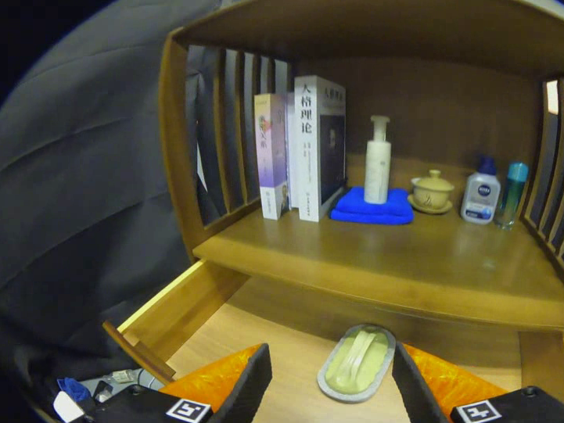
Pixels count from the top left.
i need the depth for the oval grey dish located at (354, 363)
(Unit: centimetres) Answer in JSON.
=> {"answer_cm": 23.0}
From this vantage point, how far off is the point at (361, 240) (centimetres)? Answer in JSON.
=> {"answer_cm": 35.4}
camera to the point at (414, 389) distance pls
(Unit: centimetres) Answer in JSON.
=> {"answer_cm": 7.5}
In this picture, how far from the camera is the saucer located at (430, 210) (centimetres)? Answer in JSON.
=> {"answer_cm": 40.2}
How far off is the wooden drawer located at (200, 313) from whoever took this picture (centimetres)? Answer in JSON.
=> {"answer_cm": 36.1}
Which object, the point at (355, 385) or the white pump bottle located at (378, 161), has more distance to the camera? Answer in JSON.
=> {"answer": "white pump bottle located at (378, 161)"}
